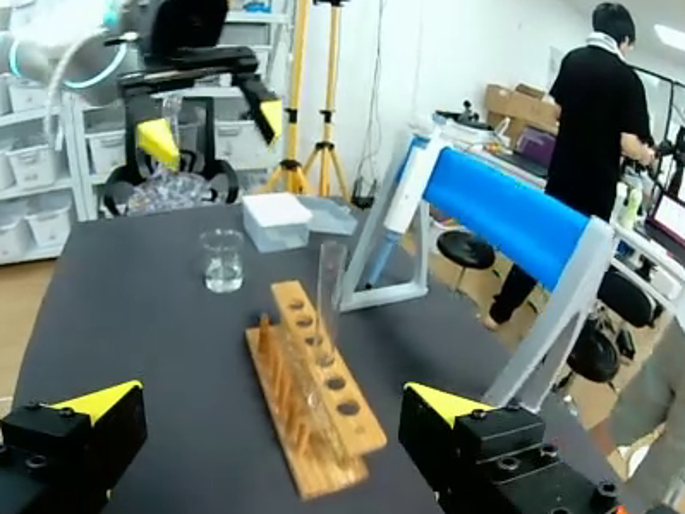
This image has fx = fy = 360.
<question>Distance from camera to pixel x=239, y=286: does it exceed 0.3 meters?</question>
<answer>Yes</answer>
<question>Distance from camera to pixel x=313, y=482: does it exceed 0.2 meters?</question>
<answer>Yes</answer>
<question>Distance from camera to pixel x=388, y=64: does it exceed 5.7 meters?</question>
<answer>No</answer>
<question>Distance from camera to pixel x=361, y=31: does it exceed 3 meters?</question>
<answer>No</answer>
